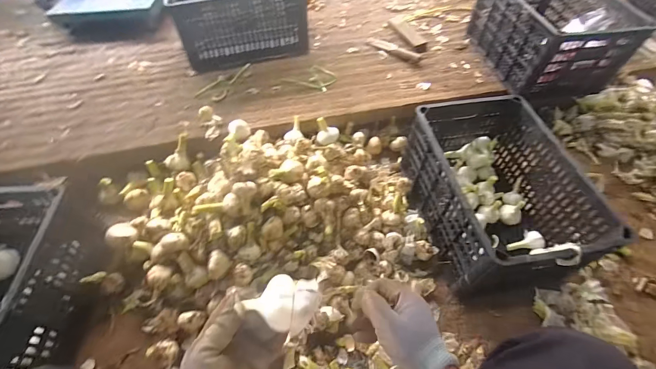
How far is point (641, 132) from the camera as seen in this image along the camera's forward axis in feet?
3.299

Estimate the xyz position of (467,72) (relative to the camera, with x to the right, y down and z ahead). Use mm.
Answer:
(497, -397, 1114)

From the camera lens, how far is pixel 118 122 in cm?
101.0

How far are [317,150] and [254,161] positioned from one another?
0.223 metres

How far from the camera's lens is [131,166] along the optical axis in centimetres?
93.2

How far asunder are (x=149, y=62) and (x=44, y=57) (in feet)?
1.393

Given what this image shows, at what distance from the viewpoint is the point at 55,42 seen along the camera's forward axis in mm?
1338

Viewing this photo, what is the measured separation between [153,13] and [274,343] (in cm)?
159.7

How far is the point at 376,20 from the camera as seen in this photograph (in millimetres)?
1359

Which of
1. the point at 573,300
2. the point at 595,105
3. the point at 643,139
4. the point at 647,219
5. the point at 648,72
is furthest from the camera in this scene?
the point at 648,72

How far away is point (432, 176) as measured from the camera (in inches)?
31.37

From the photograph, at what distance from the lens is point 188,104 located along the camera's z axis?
104.1cm

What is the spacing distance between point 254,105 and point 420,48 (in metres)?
0.674

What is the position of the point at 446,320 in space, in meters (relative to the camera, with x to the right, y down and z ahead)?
(0.275, 0.316, 0.727)

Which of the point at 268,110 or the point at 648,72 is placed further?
the point at 648,72

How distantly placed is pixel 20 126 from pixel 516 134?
5.053 ft

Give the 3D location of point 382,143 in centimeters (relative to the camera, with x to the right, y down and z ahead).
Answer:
(17.6, -13.2, 101.2)

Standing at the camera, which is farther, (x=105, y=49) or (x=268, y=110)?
(x=105, y=49)

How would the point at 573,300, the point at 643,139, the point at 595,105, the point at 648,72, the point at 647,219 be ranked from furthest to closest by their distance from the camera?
1. the point at 648,72
2. the point at 595,105
3. the point at 643,139
4. the point at 647,219
5. the point at 573,300

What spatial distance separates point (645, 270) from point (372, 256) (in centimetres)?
69.4

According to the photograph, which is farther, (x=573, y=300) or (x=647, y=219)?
(x=647, y=219)

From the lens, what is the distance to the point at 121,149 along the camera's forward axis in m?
0.946

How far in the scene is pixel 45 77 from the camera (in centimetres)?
116.7
